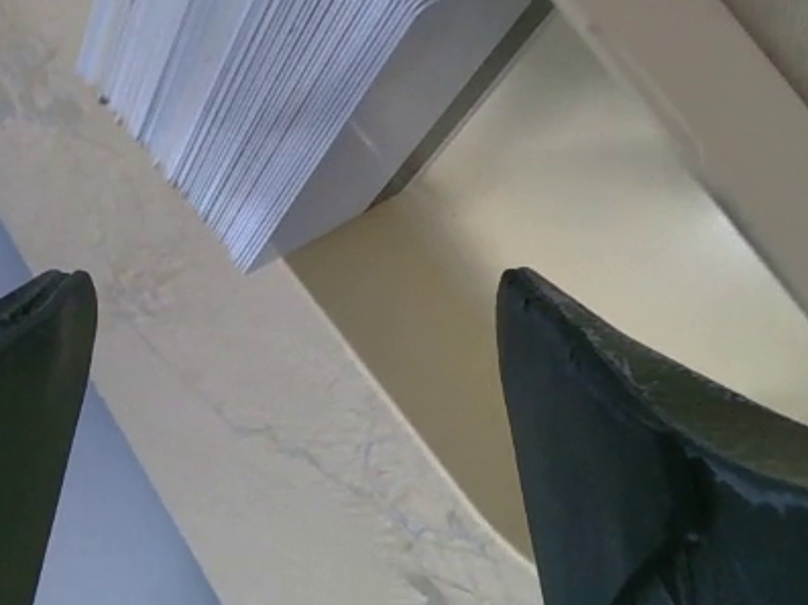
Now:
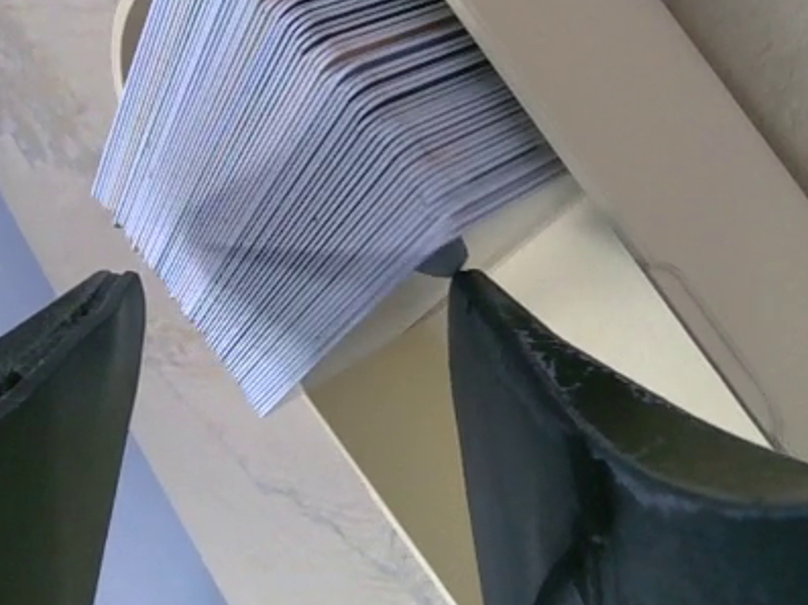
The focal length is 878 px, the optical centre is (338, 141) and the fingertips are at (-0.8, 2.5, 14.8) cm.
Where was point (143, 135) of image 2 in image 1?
out of view
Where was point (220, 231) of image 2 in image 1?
[207, 67]
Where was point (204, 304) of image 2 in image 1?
[191, 154]
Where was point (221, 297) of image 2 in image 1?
[207, 141]
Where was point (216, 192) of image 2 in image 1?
[204, 27]
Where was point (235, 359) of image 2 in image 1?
[216, 215]
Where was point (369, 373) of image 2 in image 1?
[349, 250]
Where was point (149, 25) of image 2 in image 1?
out of view
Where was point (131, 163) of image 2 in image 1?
[116, 26]
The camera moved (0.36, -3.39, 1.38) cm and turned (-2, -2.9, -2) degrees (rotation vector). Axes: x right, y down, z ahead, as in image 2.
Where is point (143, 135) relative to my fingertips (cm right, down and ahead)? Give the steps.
In image 1: out of view, so can't triangulate
Depth ≈ 14.7 cm
Right of the camera = (x − centre x) × depth / focal length = (143 − 338) × 14.7 / 878 = -3.3 cm
Down from the camera = (y − centre y) × depth / focal length = (135 − 141) × 14.7 / 878 = -0.1 cm
Offset = (right, down, depth) − fingertips = (-3.3, -0.1, 14.7) − (-0.8, 2.5, 14.8) = (-2.5, -2.6, -0.1) cm
Is that point where the fingertips would close? no
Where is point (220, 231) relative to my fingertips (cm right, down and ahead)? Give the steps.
In image 1: (207, 67)
Lens distortion: small
Without the rotation = (207, 67) rotated by (2, 2.9, 2) degrees = (255, 33)
Parallax in y = 33 − 231 = -198 px
Pixels from centre = 33 − 141 = -108 px
Depth = (focal length × move down − pixels from centre × move ahead) / parallax = (878 × (-3.39) − (-108) × 1.38) / (-198) = (-2976.42 − (-149.04)) / (-198) = -2827.38 / (-198) = 14.3 cm
Right of the camera = (x − centre x) × depth / focal length = (220 − 338) × 14.3 / 878 = -1.9 cm
Down from the camera = (y − centre y) × depth / focal length = (231 − 141) × 14.3 / 878 = 1.5 cm
Offset = (right, down, depth) − fingertips = (-1.9, 1.5, 14.3) − (-0.8, 2.5, 14.8) = (-1.1, -1.0, -0.5) cm
Is that point where the fingertips would close? maybe
